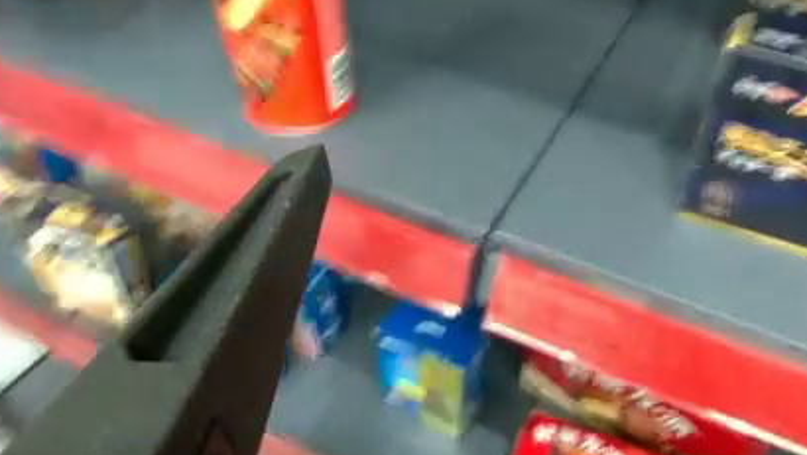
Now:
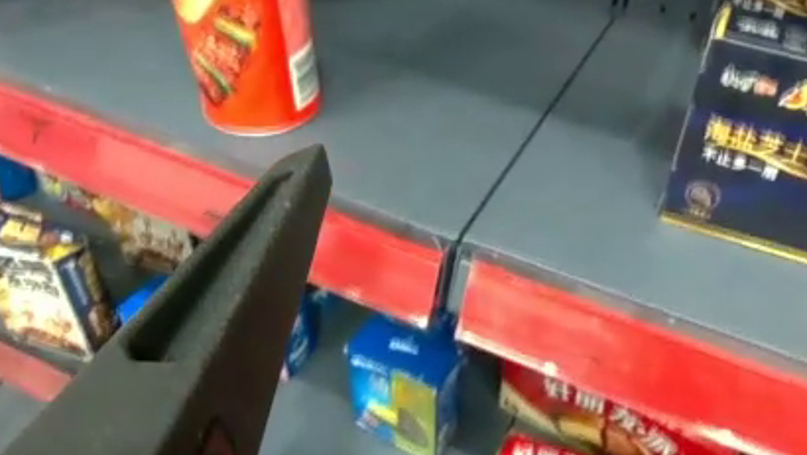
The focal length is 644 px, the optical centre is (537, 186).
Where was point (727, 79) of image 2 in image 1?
[741, 87]
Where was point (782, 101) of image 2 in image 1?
[794, 109]
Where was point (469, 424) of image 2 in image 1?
[494, 402]
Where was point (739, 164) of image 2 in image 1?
[749, 166]
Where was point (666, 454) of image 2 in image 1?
[682, 432]
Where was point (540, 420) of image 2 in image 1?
[561, 399]
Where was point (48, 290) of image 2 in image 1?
[94, 271]
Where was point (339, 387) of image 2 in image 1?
[369, 366]
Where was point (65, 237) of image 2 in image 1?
[110, 223]
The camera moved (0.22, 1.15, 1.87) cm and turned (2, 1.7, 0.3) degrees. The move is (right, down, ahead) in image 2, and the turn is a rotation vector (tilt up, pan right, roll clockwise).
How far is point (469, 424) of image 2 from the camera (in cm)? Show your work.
In image 1: (494, 402)
Lens distortion: small
With the camera's turn undone = (494, 402) rotated by (-2, -1.7, -0.3) degrees = (475, 428)
Disparity in x = 475 - 469 = 6 px, too small to triangulate
Depth by eye ~ 66.6 cm
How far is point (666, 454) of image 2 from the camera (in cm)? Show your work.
In image 1: (682, 432)
Lens distortion: small
With the camera's turn undone = (682, 432) rotated by (-2, -1.7, -0.3) degrees = (665, 456)
Disparity in y = 456 - 454 = 2 px, too small to triangulate
Depth by eye ~ 59.6 cm
